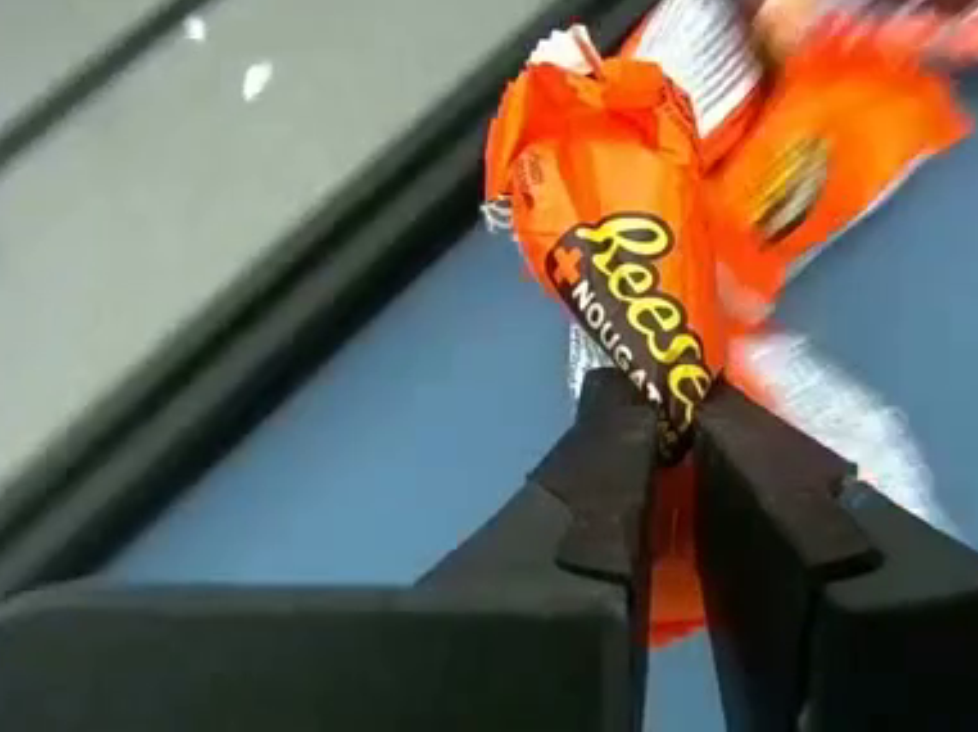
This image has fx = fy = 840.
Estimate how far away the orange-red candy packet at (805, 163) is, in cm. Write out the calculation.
Physical size ≈ 3.0 cm
Opposite edges: (761, 113), (855, 218)
Size in the image = sqrt((855 - 761)^2 + (218 - 113)^2) = 141 px
Depth = focal length * physical size / size in the image = 840 * 3.0 / 141 = 17.9 cm
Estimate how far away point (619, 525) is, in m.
0.067
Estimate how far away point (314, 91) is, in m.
1.287
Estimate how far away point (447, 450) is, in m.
0.171
